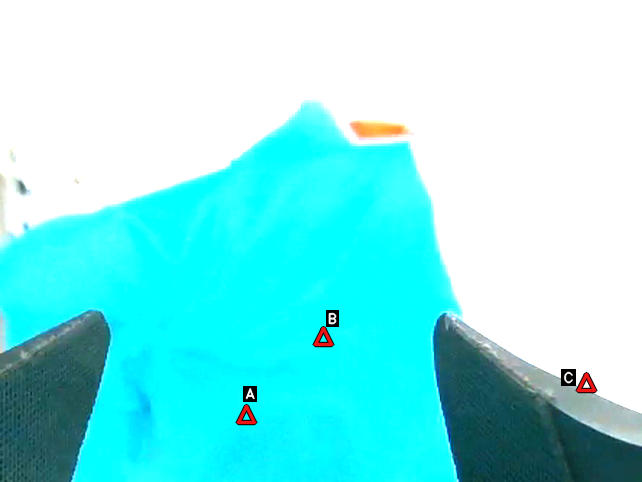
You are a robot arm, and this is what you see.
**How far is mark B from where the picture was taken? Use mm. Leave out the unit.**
268

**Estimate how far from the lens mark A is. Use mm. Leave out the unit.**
251

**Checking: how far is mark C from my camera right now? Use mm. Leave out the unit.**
342

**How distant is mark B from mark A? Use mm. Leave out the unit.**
50

